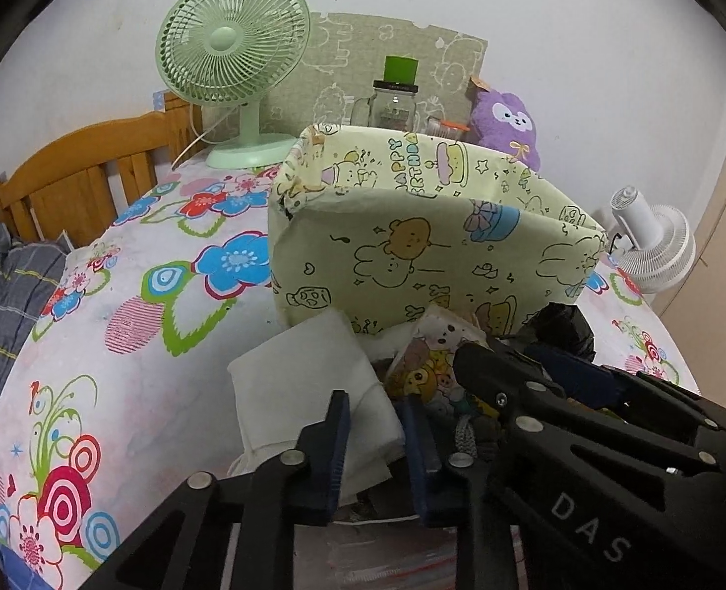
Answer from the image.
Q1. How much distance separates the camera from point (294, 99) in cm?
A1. 50.9 centimeters

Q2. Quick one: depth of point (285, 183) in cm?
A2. 11.9 centimeters

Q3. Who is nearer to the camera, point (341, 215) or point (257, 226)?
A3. point (341, 215)

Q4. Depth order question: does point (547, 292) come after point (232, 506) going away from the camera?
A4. yes

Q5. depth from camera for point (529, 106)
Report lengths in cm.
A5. 50.8 centimeters

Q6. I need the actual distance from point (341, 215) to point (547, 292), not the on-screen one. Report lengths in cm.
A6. 13.6 centimeters

